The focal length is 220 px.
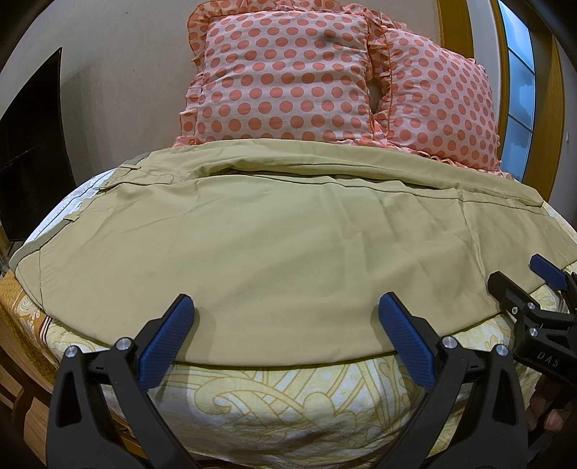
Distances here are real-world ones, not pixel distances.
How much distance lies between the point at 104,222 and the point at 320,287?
23.4cm

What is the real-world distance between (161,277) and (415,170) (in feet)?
1.147

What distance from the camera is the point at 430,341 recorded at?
6.4 centimetres

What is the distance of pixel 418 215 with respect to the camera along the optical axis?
19.2cm

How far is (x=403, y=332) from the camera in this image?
0.078 meters

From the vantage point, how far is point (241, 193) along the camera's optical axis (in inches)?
8.95

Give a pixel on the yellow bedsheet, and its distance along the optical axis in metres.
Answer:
[288,403], 0.073 metres

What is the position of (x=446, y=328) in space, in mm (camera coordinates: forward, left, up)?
(91, -87, -50)

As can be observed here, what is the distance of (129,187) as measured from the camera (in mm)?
244

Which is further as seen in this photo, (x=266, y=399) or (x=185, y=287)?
(x=185, y=287)

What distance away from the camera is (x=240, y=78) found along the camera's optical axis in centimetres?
38.3

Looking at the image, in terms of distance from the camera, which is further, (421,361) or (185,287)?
(185,287)

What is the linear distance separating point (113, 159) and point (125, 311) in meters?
0.771

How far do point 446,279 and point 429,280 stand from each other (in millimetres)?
16

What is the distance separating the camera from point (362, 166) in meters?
0.259

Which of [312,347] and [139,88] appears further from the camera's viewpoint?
[139,88]

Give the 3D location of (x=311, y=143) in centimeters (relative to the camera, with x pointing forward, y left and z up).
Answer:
(36.5, -4.1, 16.5)

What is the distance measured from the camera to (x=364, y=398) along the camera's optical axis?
0.240ft

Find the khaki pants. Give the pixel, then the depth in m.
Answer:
(288, 235), 0.168 m
